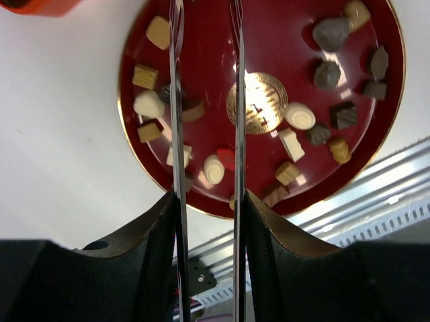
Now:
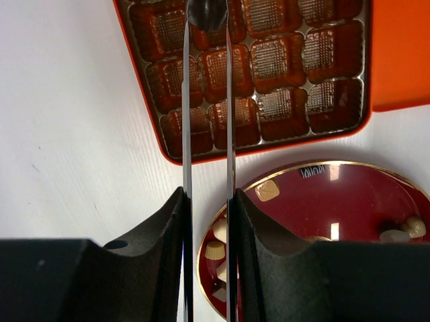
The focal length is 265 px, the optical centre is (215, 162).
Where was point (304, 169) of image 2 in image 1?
out of view
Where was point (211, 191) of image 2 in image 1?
[108, 61]
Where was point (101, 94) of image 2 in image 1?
out of view
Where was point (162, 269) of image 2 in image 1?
on the gripper
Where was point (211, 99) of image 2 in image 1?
out of view
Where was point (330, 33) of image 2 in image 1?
out of view
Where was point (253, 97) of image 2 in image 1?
out of view
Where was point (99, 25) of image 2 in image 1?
out of view
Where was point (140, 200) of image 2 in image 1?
[48, 103]
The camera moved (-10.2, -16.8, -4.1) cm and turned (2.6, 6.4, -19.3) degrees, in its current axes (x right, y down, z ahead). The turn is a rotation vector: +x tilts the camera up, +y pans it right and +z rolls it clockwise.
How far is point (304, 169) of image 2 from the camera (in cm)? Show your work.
Same point in image 1: out of view, so can't triangulate
Depth by eye ~ 29.2 cm
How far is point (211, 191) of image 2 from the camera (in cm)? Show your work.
Same point in image 1: (108, 61)
Lens distortion: small
Without the rotation = (108, 61) rotated by (-2.6, -6.4, 19.3) degrees = (114, 35)
Disparity in y = 35 - 191 = -156 px
Pixels from centre = 35 - 162 = -127 px
Depth = (focal length * move down - pixels from centre * move ahead) / disparity = (265 * (-16.8) - (-127) * (-4.1)) / (-156) = (-4452 - 520.7) / (-156) = -4972.7 / (-156) = 31.9 cm
